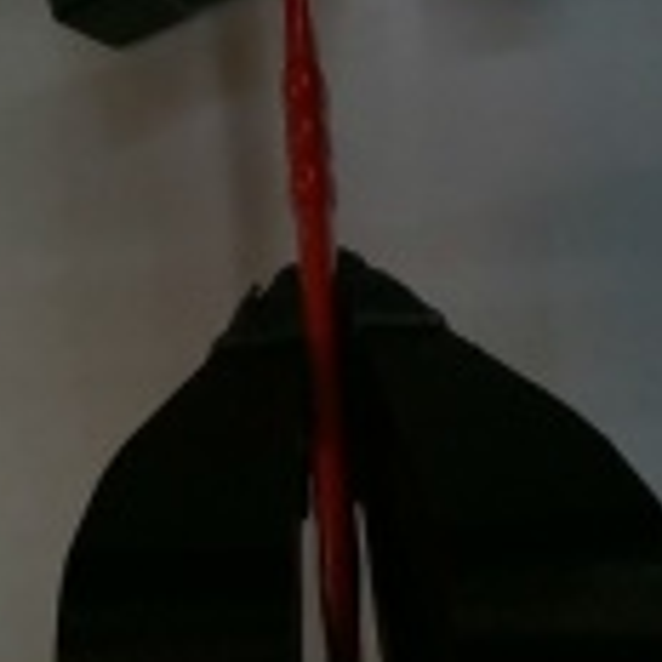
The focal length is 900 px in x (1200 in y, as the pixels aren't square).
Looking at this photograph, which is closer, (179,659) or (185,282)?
(179,659)

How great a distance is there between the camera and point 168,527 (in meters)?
0.078

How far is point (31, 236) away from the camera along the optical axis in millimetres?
241

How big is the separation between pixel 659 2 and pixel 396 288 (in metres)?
0.121

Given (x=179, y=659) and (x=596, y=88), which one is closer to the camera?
(x=179, y=659)

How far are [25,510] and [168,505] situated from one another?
0.178 meters

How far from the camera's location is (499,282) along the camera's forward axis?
0.714ft

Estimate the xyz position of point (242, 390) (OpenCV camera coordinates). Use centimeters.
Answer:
(-1.0, 0.5, 9.8)

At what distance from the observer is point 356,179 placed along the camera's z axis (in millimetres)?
223

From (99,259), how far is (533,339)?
0.372ft

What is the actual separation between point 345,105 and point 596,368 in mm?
76

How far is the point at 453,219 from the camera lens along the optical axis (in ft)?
0.719

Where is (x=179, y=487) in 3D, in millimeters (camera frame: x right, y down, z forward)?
(-14, 11, 82)

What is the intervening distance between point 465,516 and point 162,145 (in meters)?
0.172

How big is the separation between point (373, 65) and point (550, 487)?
15.3 cm

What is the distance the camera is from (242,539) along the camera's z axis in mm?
77

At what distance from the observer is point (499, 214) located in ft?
0.712

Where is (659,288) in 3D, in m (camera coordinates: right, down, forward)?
(0.075, -0.008, 0.210)

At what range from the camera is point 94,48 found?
23.5cm

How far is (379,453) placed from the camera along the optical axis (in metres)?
0.101
